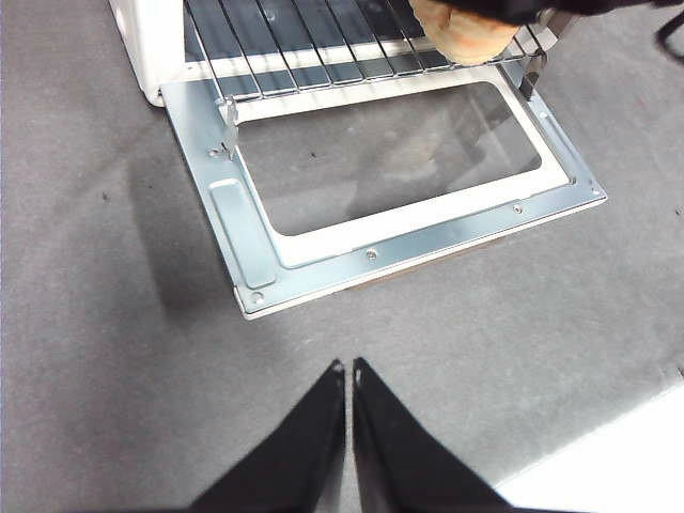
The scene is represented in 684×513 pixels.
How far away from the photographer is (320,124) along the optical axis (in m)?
0.386

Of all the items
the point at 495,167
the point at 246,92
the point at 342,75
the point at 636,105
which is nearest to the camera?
the point at 246,92

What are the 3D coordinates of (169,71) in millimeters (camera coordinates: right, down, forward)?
(-109, -113, 296)

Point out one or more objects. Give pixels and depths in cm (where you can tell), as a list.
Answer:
- door (374, 246): 30.3 cm
- rack (300, 44)
- bread (465, 32): 29.7 cm

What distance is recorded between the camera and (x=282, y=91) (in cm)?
33.7

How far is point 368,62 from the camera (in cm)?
37.1

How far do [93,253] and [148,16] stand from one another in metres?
0.139

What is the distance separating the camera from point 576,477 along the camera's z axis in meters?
0.320

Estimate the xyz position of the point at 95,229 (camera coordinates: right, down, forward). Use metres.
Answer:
(-0.157, -0.017, 0.301)

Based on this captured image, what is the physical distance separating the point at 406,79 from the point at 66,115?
0.821ft

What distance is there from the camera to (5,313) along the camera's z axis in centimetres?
26.8

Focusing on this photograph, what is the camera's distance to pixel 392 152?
395 mm

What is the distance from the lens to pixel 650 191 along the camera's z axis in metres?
0.463

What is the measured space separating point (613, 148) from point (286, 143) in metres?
0.323

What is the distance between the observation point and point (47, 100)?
329 mm

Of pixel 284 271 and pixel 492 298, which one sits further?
pixel 492 298

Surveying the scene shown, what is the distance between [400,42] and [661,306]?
305 mm

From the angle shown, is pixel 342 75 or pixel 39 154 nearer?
pixel 39 154
